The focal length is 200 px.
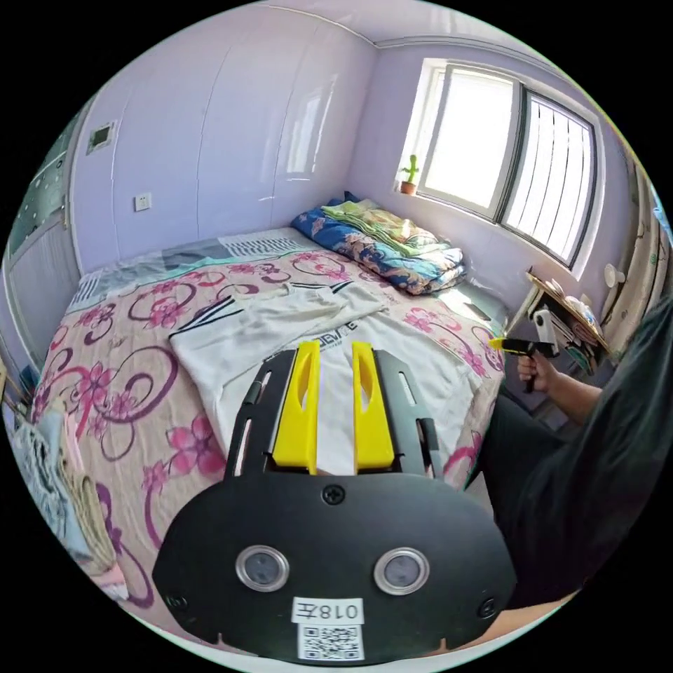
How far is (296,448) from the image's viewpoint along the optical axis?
0.06m

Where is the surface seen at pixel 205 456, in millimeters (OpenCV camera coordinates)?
(-215, 183, 243)

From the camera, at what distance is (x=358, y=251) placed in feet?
3.32

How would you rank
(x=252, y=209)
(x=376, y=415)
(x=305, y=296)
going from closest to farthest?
(x=376, y=415) < (x=305, y=296) < (x=252, y=209)

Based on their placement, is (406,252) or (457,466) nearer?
(457,466)

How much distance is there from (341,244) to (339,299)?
0.58 m

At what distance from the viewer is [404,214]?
1.35 metres

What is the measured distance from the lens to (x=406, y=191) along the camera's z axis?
4.217ft

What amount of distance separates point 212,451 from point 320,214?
1486 millimetres

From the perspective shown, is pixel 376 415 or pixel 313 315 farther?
pixel 313 315

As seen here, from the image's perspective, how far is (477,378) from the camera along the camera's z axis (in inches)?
19.43

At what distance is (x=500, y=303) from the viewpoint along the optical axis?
1105mm

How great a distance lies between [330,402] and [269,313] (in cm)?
33.0

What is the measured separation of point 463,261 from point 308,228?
1.16 meters

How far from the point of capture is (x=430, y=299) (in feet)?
2.92

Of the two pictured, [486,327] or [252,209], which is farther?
[252,209]

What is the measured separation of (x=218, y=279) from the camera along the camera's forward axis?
65.1cm

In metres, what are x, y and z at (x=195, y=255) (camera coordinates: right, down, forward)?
(-0.751, -0.454, 0.810)

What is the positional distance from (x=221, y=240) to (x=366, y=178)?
1360mm

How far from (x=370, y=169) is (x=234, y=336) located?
1850 mm

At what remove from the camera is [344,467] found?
279 mm

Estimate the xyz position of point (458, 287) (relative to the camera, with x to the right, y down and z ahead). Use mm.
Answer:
(801, -363, 1141)

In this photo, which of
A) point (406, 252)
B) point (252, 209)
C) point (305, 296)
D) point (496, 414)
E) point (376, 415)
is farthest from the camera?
point (252, 209)
